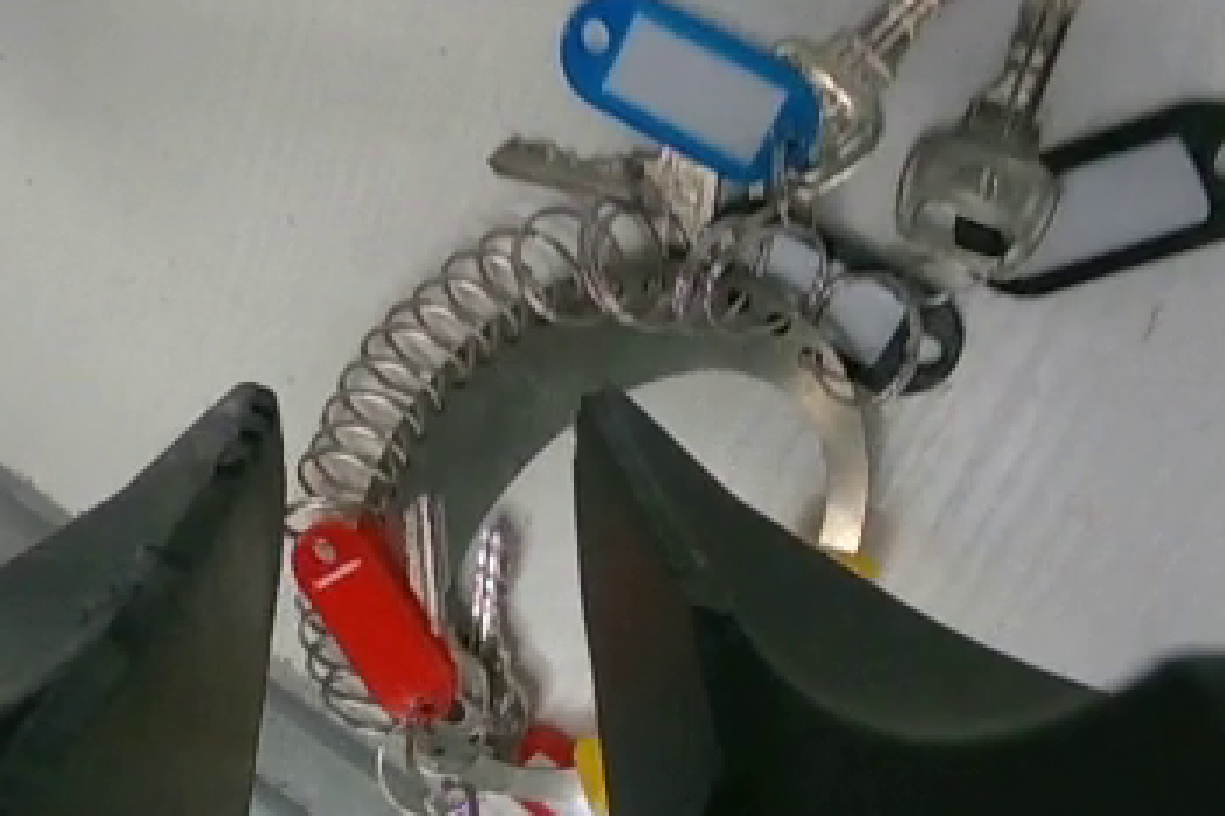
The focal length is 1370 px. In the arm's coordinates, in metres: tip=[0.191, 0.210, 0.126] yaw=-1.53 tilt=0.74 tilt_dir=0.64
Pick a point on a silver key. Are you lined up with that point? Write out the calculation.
Silver key: pixel (978, 197)
Spot straight below the gripper: (720, 192)
Error right in the image ≈ 0.043 m
Error up in the image ≈ 0.004 m
Image right, in the arm's axes = (cos(yaw), sin(yaw)) = (cos(-1.53), sin(-1.53)) = (0.041, -0.999)
Image up, in the arm's axes = (-sin(yaw), cos(yaw)) = (0.999, 0.041)
Move = error right × image right + error up × image up = 0.043 × (0.041, -0.999) + 0.004 × (0.999, 0.041) = (0.006, -0.043) m
Goal = tip + move = (0.191, 0.210) + (0.006, -0.043) = (0.197, 0.167) m
Length of the move = √(0.006² + (-0.043)²) = 0.043 m
Lined up (within 0.02 m)? 0.043 ≥ 0.02, so no
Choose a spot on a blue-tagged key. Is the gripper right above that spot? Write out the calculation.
Blue-tagged key: pixel (652, 64)
Spot straight below the gripper: (720, 192)
Error right in the image ≈ -0.013 m
Error up in the image ≈ 0.022 m
Image right, in the arm's axes = (cos(yaw), sin(yaw)) = (cos(-1.53), sin(-1.53)) = (0.041, -0.999)
Image up, in the arm's axes = (-sin(yaw), cos(yaw)) = (0.999, 0.041)
Move = error right × image right + error up × image up = -0.013 × (0.041, -0.999) + 0.022 × (0.999, 0.041) = (0.021, 0.014) m
Goal = tip + move = (0.191, 0.210) + (0.021, 0.014) = (0.212, 0.224) m
Length of the move = √(0.021² + 0.014²) = 0.025 m
Lined up (within 0.02 m)? 0.025 ≥ 0.02, so no
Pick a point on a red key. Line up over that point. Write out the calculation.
Red key: pixel (355, 590)
Spot straight below the gripper: (720, 192)
Error right in the image ≈ -0.072 m
Error up in the image ≈ -0.094 m
Image right, in the arm's axes = (cos(yaw), sin(yaw)) = (cos(-1.53), sin(-1.53)) = (0.041, -0.999)
Image up, in the arm's axes = (-sin(yaw), cos(yaw)) = (0.999, 0.041)
Move = error right × image right + error up × image up = -0.072 × (0.041, -0.999) + (-0.094) × (0.999, 0.041) = (-0.097, 0.068) m
Goal = tip + move = (0.191, 0.210) + (-0.097, 0.068) = (0.094, 0.278) m
Length of the move = √((-0.097)² + 0.068²) = 0.118 m
Lined up before the move (within 0.02 m)? 0.118 ≥ 0.02, so no
